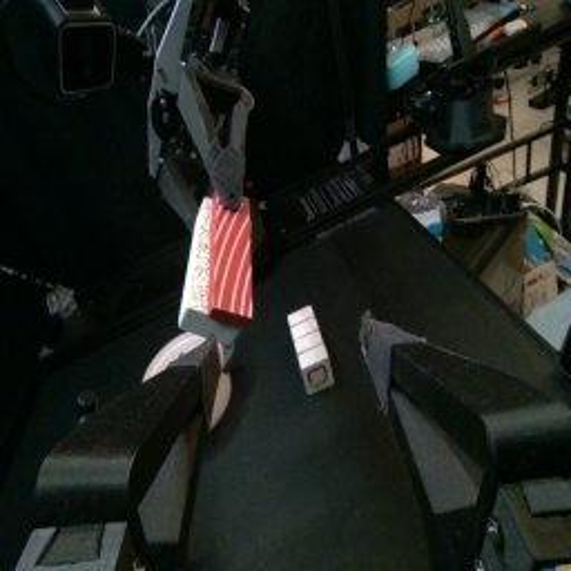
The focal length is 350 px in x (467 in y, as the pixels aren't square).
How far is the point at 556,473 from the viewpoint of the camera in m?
0.072

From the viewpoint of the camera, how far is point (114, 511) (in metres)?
0.069

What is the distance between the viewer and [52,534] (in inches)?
2.68

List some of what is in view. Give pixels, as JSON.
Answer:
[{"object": "sushi", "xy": [219, 266]}]
